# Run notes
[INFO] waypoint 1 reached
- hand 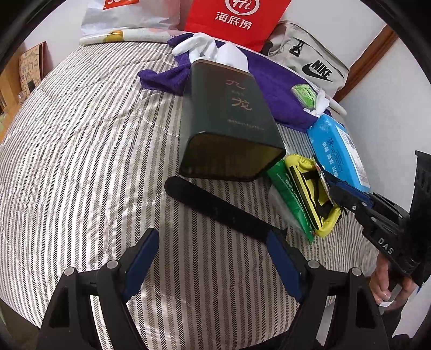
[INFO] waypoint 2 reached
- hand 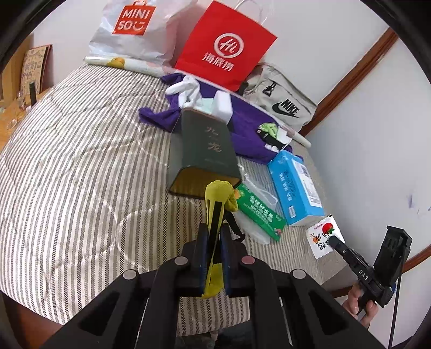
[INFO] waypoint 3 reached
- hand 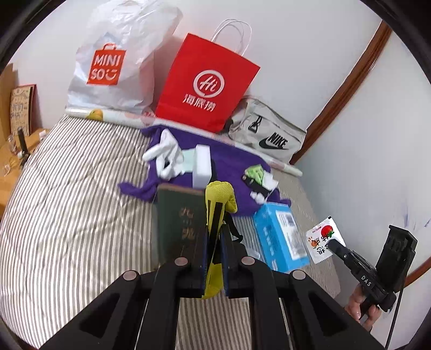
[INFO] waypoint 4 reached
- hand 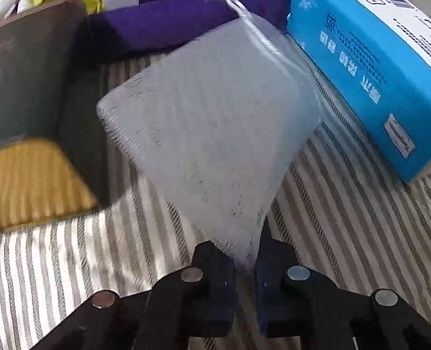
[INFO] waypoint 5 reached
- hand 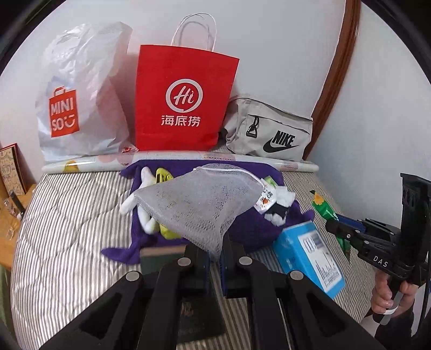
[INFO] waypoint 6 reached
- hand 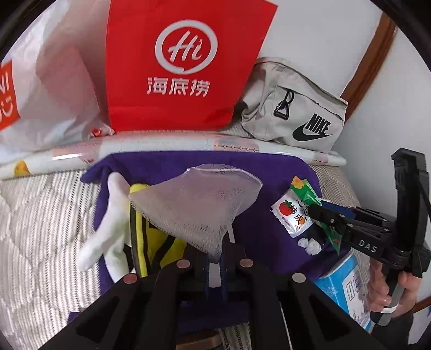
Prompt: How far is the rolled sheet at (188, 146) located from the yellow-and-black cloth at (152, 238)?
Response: 0.145 m.

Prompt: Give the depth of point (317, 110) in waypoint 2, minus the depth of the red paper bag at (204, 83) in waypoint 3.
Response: 0.296 m.

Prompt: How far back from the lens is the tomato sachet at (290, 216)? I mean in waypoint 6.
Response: 0.231 m.

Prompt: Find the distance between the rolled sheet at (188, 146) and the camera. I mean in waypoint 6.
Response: 0.233 m.

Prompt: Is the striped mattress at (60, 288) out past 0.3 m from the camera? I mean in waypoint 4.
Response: No.

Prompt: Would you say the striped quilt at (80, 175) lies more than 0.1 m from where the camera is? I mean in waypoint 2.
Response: Yes.

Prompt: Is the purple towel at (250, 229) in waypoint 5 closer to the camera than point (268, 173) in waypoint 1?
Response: No.

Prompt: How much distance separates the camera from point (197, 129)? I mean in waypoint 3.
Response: 0.446 m.

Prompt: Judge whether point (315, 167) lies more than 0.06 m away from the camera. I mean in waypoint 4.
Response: Yes.

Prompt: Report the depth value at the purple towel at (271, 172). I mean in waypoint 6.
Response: 0.282 m.

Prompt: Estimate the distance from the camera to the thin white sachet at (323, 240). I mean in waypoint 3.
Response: 0.221 m.

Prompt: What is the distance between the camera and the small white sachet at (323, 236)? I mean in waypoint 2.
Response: 0.241 m.

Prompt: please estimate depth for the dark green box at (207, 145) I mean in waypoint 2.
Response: 0.198 m.

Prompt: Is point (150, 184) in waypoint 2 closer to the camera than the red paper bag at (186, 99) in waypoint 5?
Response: Yes.

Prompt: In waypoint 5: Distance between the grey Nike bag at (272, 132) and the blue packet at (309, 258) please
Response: 0.357 m.

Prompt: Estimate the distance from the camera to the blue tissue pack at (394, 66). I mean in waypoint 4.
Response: 0.109 m.

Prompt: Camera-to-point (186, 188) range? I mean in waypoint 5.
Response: 0.135 m.

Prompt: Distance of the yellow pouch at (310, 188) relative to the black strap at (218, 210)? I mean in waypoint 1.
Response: 0.110 m.

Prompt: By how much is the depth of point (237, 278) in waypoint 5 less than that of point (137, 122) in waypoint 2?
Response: 0.176 m.

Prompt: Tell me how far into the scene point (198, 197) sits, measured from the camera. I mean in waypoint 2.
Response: 0.225 m.

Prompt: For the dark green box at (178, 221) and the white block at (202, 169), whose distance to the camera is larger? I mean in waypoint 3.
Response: The white block.

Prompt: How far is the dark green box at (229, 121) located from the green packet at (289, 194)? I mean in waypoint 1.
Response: 0.109 m.

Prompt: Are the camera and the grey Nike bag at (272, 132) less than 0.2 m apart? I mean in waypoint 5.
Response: No.

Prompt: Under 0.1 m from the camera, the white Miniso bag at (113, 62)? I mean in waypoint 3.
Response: No.

